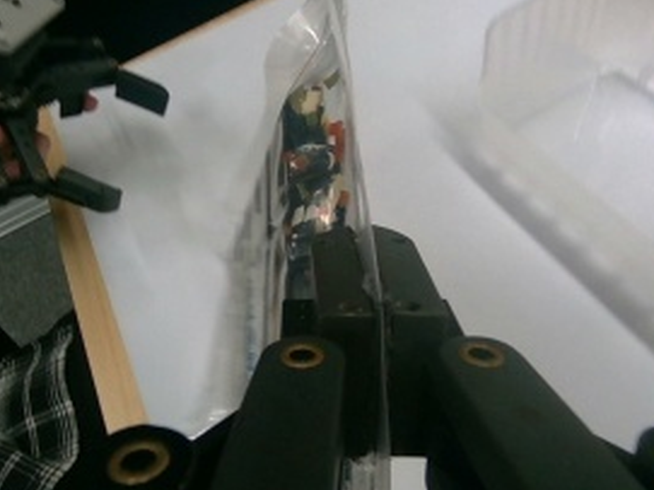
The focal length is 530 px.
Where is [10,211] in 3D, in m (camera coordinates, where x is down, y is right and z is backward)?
(-0.099, -0.925, -1.501)

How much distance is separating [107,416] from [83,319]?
0.076m

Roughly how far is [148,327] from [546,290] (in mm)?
257

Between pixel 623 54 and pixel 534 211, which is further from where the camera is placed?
pixel 623 54

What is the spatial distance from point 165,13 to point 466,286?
4.428 feet

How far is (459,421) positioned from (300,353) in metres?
0.023

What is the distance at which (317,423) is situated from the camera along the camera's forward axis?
0.191 feet

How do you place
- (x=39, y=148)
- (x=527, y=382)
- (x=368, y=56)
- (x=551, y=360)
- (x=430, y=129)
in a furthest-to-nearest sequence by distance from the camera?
(x=368, y=56), (x=430, y=129), (x=39, y=148), (x=551, y=360), (x=527, y=382)

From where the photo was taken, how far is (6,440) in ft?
1.370

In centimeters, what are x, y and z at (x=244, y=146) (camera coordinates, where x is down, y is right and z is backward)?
(-8.0, -6.6, -42.2)

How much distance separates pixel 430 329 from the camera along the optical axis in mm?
79

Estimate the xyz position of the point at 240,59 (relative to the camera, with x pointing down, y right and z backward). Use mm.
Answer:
(-171, -80, -479)

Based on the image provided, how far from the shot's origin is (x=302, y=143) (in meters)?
0.153

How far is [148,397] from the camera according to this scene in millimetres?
328

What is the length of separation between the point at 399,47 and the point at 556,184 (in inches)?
7.97

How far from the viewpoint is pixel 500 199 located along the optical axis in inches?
13.97

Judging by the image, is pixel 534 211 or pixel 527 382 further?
pixel 534 211

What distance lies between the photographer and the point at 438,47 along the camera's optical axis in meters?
0.440

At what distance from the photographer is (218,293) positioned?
35.8 centimetres

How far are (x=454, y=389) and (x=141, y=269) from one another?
1.145 feet

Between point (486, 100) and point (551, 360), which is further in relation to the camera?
point (486, 100)

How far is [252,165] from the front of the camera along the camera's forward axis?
1.345 ft

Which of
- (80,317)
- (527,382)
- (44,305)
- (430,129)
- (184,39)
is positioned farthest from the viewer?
(44,305)
